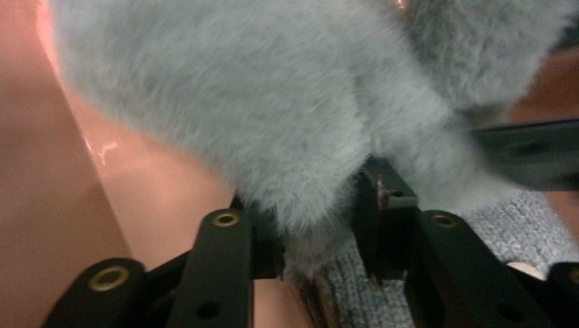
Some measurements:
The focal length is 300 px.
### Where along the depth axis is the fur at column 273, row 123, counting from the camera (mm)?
That's 83 mm.

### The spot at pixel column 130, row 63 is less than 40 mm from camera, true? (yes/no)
no

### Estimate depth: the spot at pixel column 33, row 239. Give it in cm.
12.5 cm, roughly.

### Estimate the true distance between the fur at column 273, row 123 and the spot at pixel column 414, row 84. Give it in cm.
Best guess: 4.3 cm.

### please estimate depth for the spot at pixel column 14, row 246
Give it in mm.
The camera is 123 mm from the spot at pixel column 14, row 246.

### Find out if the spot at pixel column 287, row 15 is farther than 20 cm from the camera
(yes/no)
no

